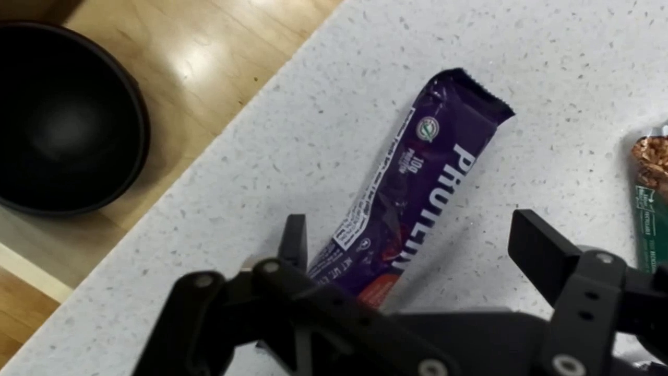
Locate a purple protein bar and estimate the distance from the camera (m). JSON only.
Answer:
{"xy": [417, 183], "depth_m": 0.153}

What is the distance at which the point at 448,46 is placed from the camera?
6.58 inches

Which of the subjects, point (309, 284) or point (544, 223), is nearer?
point (309, 284)

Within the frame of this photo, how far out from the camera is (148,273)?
17.7 cm

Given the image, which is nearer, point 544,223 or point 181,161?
point 544,223

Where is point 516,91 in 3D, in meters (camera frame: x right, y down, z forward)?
(0.083, -0.043, 0.177)

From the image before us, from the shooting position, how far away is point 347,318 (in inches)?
3.31

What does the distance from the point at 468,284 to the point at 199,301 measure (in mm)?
151

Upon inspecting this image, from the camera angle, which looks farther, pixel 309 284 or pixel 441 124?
pixel 441 124

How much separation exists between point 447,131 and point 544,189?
0.079 meters

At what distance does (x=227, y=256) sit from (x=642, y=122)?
215mm

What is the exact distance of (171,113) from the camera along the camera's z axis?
0.304 m

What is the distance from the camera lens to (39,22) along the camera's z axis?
0.222m

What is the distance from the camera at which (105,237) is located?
30.1 centimetres

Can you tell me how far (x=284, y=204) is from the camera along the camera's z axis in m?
0.177

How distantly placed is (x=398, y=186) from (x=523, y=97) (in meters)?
0.078

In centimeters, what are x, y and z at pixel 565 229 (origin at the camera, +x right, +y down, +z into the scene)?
(12.1, 2.4, 20.2)

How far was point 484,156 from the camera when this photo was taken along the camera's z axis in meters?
0.184
